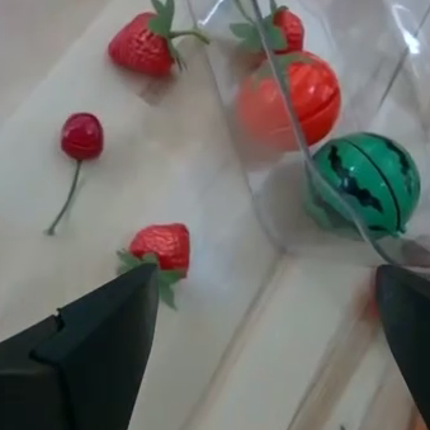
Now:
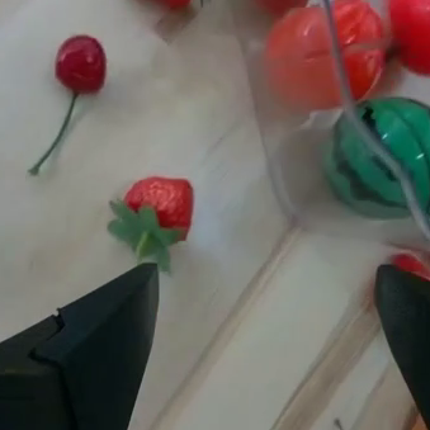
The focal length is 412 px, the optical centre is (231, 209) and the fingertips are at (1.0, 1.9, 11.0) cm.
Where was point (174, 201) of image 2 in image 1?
[173, 245]
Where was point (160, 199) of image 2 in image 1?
[160, 245]
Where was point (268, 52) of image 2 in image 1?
[241, 105]
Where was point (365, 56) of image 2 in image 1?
[322, 104]
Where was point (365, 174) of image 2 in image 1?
[337, 205]
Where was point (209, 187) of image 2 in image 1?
[203, 228]
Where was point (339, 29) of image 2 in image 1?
[291, 91]
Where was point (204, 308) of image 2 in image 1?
[209, 336]
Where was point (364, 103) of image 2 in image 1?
[329, 142]
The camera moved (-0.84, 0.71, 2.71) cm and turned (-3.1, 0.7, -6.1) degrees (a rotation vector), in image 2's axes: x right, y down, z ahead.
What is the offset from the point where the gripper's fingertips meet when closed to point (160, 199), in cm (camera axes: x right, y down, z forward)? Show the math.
Same point in image 1: (160, 245)
Lens distortion: small
With the camera's turn undone = (160, 245) rotated by (3.1, -0.7, 6.1) degrees = (153, 215)
Shift in y = 215 - 199 = 16 px
Pixels from centre = 215 - 209 = 6 px
Depth = (focal length * move down - pixels from centre * move ahead) / shift = (412 * 0.71 - 6 * 2.71) / 16 = (292.52 - 16.26) / 16 = 276.26 / 16 = 17.3 cm
Right of the camera = (x - centre x) * depth / focal length = (160 - 231) * 17.3 / 412 = -3.0 cm
Down from the camera = (y - centre y) * depth / focal length = (199 - 209) * 17.3 / 412 = -0.4 cm
Offset = (right, down, depth) - fingertips = (-3.0, -0.4, 17.3) - (1.0, 1.9, 11.0) = (-4.0, -2.3, 6.3) cm
Between the fingers? no
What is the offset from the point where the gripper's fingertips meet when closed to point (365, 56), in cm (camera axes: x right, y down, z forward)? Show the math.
Same point in image 1: (322, 104)
Lens distortion: small
With the camera's turn undone = (322, 104) rotated by (3.1, -0.7, 6.1) degrees = (330, 90)
Shift in x = 330 - 365 = -35 px
Pixels from centre = 330 - 231 = 99 px
Depth = (focal length * move right - pixels from centre * move ahead) / shift = (412 * (-0.84) - 99 * 2.71) / (-35) = (-346.08 - 268.29) / (-35) = -614.37 / (-35) = 17.6 cm
Right of the camera = (x - centre x) * depth / focal length = (365 - 231) * 17.6 / 412 = 5.7 cm
Down from the camera = (y - centre y) * depth / focal length = (56 - 209) * 17.6 / 412 = -6.5 cm
Offset = (right, down, depth) - fingertips = (5.7, -6.5, 17.6) - (1.0, 1.9, 11.0) = (4.7, -8.4, 6.6) cm
Between the fingers? no
